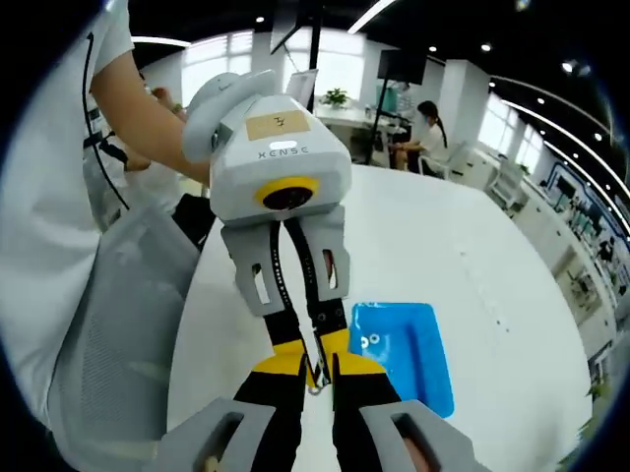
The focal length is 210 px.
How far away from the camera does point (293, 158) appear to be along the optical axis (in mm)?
72

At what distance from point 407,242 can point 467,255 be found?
18.2 cm

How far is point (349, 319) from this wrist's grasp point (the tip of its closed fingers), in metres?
0.186

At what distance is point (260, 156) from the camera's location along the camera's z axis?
70 millimetres

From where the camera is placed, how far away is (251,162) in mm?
70

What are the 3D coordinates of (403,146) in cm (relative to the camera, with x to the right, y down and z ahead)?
(87.7, -110.4, 180.8)

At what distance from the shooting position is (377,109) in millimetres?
1425

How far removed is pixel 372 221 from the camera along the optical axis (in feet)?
1.580

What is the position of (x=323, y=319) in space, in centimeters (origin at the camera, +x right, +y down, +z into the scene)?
(0.4, 4.4, 13.5)

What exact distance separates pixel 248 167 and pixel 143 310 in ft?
1.015

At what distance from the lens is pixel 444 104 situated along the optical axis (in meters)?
2.650

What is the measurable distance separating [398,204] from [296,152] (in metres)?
0.553

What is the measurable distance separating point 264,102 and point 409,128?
245.4 centimetres

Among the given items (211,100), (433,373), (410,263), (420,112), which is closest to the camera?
(211,100)

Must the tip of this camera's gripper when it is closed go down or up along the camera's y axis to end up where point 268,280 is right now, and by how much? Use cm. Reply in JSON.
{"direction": "up", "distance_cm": 4.4}

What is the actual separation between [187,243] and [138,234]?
0.355 ft

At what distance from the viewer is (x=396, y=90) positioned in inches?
48.70

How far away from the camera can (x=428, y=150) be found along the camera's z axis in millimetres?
1645

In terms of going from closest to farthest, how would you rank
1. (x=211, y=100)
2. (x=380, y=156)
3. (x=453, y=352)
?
(x=211, y=100) < (x=453, y=352) < (x=380, y=156)

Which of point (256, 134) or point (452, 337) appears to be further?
point (452, 337)

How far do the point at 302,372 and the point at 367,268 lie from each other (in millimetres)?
307

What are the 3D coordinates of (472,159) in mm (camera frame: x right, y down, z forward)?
(2392, -1445, 2308)

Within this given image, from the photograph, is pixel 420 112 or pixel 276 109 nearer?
pixel 276 109

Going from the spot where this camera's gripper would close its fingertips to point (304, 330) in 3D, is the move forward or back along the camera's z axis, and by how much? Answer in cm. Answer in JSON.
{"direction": "forward", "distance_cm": 15.8}

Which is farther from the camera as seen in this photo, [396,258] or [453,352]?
[396,258]

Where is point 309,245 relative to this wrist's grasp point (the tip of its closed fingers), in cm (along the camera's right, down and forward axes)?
(-0.9, -6.7, 1.0)

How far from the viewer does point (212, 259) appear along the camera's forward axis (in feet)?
1.172
